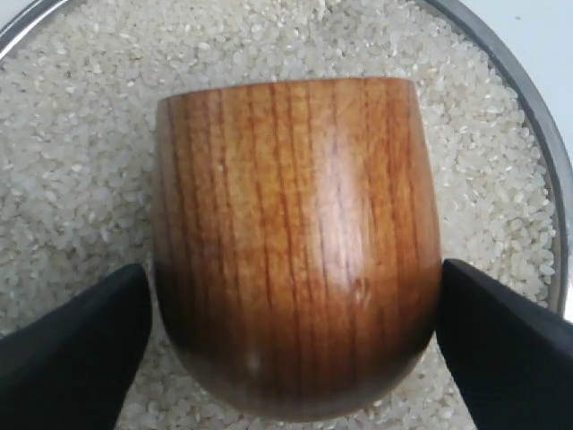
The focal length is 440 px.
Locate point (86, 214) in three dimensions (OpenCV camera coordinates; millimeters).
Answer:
(-65, 6, 145)

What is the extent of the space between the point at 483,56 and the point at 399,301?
11.5cm

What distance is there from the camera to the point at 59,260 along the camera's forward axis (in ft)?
0.47

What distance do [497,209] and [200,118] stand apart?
11.5 centimetres

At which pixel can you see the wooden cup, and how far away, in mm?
(295, 242), 88 mm

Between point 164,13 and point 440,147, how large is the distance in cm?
12.1

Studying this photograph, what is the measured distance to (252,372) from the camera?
0.308ft

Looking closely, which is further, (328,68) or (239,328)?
(328,68)

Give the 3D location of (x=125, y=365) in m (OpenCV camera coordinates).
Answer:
(-0.036, 0.038, 0.099)

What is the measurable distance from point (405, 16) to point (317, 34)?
0.03 m

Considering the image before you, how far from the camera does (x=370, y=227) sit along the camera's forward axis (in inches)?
3.58

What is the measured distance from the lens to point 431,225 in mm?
103

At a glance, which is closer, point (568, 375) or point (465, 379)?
point (568, 375)

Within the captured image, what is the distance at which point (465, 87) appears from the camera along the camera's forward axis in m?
0.16

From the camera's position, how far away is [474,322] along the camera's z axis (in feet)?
0.31

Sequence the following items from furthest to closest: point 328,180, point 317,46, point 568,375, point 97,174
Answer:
point 317,46
point 97,174
point 328,180
point 568,375

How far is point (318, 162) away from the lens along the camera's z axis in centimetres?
8.9

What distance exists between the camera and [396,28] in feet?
0.56
